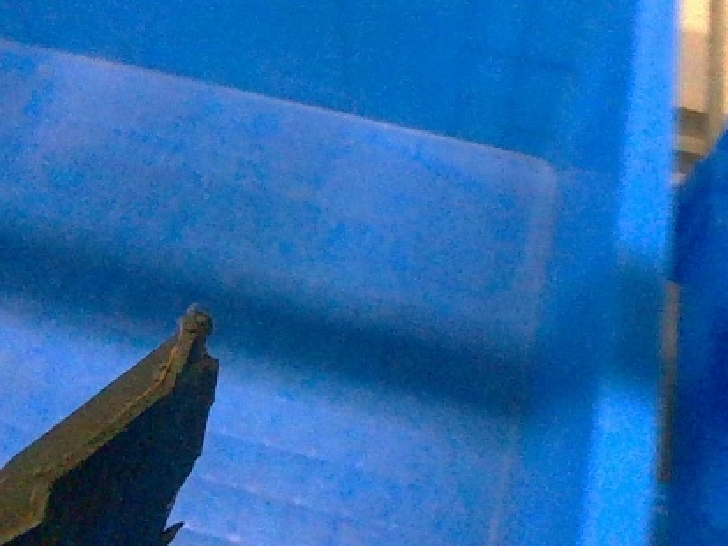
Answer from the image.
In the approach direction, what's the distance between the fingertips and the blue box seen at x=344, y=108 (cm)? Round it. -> 30
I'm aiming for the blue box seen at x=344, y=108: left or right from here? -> left
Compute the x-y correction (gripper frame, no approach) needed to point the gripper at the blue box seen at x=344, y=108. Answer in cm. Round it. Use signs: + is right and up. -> -7, -9
